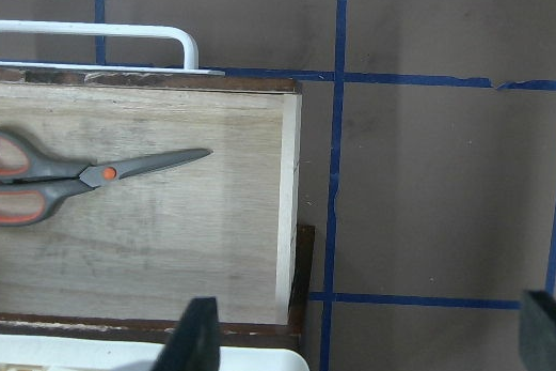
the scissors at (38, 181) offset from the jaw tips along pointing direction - 8.9 inches
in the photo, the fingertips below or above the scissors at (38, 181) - Below
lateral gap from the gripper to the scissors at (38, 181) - Left by 9.4 inches
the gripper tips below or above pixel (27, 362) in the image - Above
